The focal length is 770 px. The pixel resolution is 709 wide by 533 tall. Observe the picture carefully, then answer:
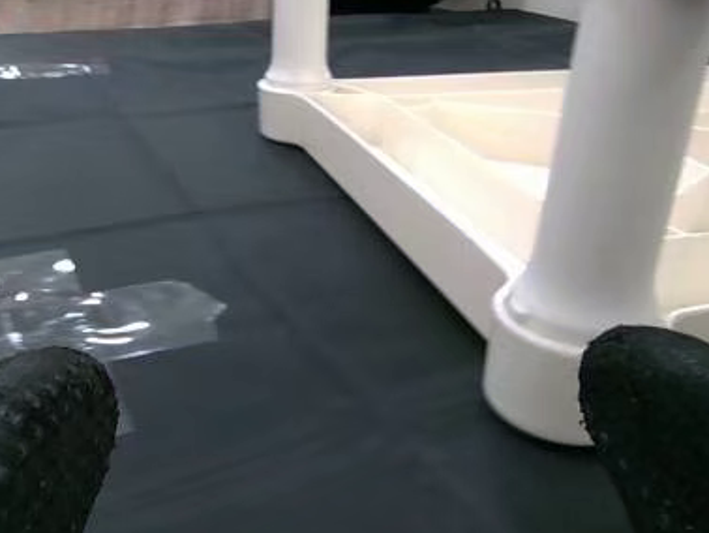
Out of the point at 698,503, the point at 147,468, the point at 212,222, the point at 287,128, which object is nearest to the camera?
the point at 698,503

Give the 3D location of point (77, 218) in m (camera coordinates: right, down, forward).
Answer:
(-0.152, -0.027, 0.410)

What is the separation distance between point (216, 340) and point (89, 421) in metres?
0.22

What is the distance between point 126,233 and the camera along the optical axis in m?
0.40

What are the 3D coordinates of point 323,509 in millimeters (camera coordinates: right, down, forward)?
(-9, 74, 228)

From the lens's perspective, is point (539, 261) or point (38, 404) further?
point (539, 261)

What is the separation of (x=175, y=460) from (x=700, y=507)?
0.19m

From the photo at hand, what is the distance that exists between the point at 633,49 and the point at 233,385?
173mm

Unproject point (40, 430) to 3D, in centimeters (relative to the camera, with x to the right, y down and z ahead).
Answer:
(-3.2, 1.7, 7.6)

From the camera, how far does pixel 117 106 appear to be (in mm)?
596

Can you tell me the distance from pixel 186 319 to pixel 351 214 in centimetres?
14.1

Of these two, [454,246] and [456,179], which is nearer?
[454,246]

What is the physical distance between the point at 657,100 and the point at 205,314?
7.73 inches

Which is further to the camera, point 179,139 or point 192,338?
point 179,139

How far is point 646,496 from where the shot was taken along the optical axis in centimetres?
8.7

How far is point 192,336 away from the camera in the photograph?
1.020ft

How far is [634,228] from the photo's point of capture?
0.23 meters

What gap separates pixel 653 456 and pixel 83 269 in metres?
0.32

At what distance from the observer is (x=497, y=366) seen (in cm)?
26.8

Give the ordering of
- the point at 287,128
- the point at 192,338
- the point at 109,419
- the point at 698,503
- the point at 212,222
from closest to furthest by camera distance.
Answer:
the point at 698,503
the point at 109,419
the point at 192,338
the point at 212,222
the point at 287,128

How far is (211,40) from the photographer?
32.04 inches

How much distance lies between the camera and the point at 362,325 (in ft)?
1.08

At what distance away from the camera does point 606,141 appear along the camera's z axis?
228mm
